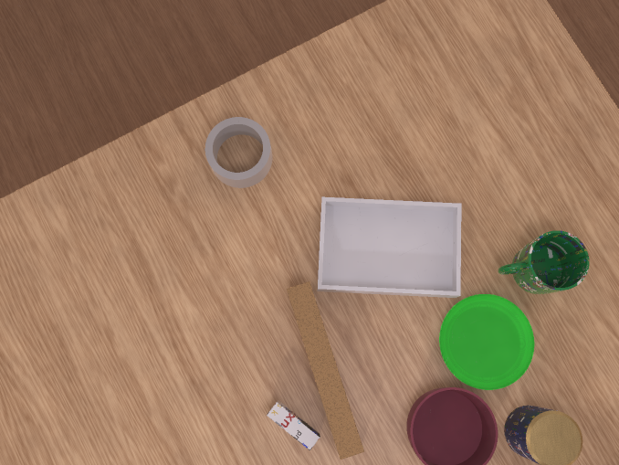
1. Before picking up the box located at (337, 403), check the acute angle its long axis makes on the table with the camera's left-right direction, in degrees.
72°
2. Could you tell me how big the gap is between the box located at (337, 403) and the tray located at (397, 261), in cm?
0.8 cm
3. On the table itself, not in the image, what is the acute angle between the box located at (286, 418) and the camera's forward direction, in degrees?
50°
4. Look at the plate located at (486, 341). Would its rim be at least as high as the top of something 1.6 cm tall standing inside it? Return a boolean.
False
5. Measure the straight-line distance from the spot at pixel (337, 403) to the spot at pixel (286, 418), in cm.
7.7 cm
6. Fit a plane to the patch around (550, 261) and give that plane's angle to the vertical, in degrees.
90°
